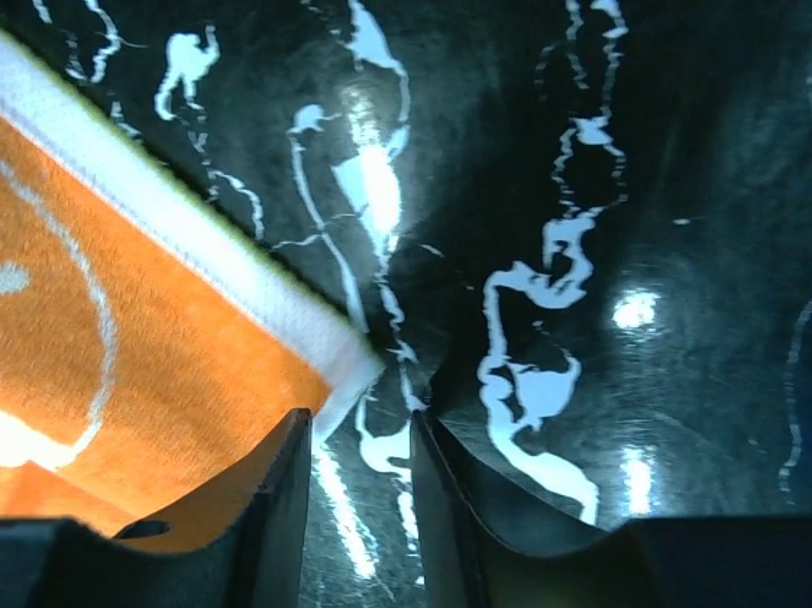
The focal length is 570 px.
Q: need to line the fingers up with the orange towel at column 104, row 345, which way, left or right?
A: left
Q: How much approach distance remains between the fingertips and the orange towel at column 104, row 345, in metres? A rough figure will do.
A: 0.02 metres
